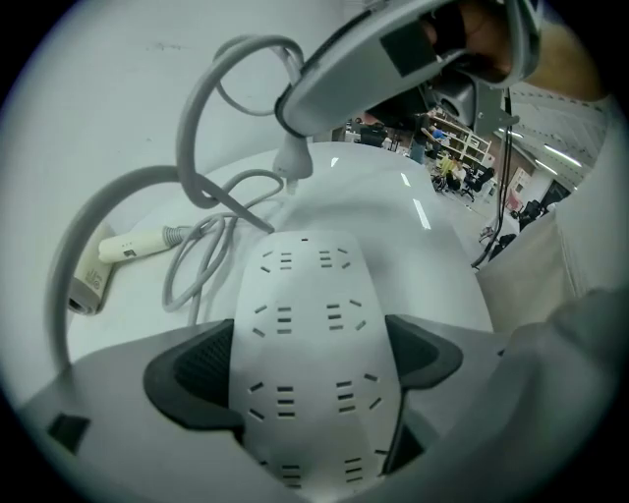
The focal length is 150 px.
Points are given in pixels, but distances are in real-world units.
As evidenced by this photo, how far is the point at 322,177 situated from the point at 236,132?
1.063ft

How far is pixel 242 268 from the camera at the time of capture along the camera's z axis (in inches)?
5.28

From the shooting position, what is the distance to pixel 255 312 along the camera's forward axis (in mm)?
86

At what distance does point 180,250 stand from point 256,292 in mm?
121

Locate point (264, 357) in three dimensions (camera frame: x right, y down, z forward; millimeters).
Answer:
(-26, 59, 69)

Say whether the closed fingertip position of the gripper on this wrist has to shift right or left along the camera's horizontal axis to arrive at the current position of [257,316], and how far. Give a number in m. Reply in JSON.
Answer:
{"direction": "left", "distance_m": 0.042}

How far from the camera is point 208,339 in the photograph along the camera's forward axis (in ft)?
0.20

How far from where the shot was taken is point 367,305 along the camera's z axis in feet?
0.29

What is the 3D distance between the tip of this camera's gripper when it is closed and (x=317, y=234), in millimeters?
67

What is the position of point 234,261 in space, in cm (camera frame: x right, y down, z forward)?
(-7.9, 1.2, 13.9)

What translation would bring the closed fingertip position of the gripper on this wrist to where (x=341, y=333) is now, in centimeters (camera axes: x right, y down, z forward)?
(0.8, -0.5, -3.2)

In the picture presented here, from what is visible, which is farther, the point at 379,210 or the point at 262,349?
the point at 379,210

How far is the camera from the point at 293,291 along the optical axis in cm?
9.5

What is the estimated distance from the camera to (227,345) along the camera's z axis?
7.3 centimetres

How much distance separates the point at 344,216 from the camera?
194 mm

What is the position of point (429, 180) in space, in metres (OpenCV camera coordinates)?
(0.345, -0.205, 0.347)

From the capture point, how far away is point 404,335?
0.07 metres

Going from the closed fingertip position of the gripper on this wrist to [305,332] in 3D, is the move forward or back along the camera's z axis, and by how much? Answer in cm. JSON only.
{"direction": "back", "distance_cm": 3.2}

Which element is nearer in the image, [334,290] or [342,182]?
[334,290]

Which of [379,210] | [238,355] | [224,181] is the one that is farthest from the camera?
[224,181]

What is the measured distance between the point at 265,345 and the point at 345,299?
0.06 m

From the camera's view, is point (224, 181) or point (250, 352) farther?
point (224, 181)

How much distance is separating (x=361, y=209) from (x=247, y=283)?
0.588ft

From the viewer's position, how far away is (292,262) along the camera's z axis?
0.11m

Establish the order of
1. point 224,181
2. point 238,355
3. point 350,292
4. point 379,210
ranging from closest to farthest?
point 238,355 < point 350,292 < point 379,210 < point 224,181

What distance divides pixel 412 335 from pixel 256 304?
93mm

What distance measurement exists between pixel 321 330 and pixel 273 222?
0.462 feet
